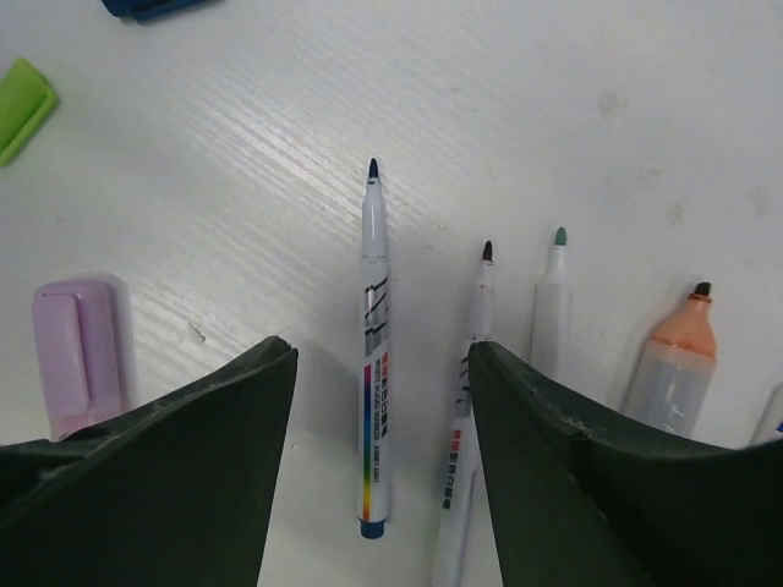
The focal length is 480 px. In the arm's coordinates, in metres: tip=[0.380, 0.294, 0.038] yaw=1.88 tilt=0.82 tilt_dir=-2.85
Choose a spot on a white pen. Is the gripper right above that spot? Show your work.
White pen: pixel (373, 378)
Going straight down, the gripper lands at: (380, 340)
Offset right in the image ≈ -0.002 m
Offset up in the image ≈ -0.013 m
Image right, in the arm's axes = (cos(yaw), sin(yaw)) = (cos(1.88), sin(1.88)) = (-0.304, 0.953)
Image up, in the arm's axes = (-sin(yaw), cos(yaw)) = (-0.953, -0.304)
Move = offset right × image right + offset up × image up = -0.002 × (-0.304, 0.953) + (-0.013) × (-0.953, -0.304) = (0.013, 0.002) m
Target = tip + move = (0.380, 0.294) + (0.013, 0.002) = (0.393, 0.296) m
Length of the move = √(0.013² + 0.002²) = 0.013 m
Lined up (within 0.02 m)? 0.013 < 0.02, so yes
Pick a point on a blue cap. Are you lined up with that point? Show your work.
Blue cap: pixel (371, 528)
Going straight down, the gripper lands at: (380, 340)
Offset right in the image ≈ -0.003 m
Offset up in the image ≈ -0.068 m
Image right, in the arm's axes = (cos(yaw), sin(yaw)) = (cos(1.88), sin(1.88)) = (-0.304, 0.953)
Image up, in the arm's axes = (-sin(yaw), cos(yaw)) = (-0.953, -0.304)
Move = offset right × image right + offset up × image up = -0.003 × (-0.304, 0.953) + (-0.068) × (-0.953, -0.304) = (0.066, 0.018) m
Target = tip + move = (0.380, 0.294) + (0.066, 0.018) = (0.446, 0.312) m
Length of the move = √(0.066² + 0.018²) = 0.068 m
Lined up (within 0.02 m)? 0.068 ≥ 0.02, so no
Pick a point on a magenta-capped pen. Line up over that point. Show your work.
Magenta-capped pen: pixel (71, 311)
Going straight down, the gripper lands at: (380, 340)
Offset right in the image ≈ -0.102 m
Offset up in the image ≈ 0.010 m
Image right, in the arm's axes = (cos(yaw), sin(yaw)) = (cos(1.88), sin(1.88)) = (-0.304, 0.953)
Image up, in the arm's axes = (-sin(yaw), cos(yaw)) = (-0.953, -0.304)
Move = offset right × image right + offset up × image up = -0.102 × (-0.304, 0.953) + 0.010 × (-0.953, -0.304) = (0.021, -0.100) m
Target = tip + move = (0.380, 0.294) + (0.021, -0.100) = (0.401, 0.194) m
Length of the move = √(0.021² + (-0.100)²) = 0.102 m
Already lined up (within 0.02 m)? 0.102 ≥ 0.02, so no
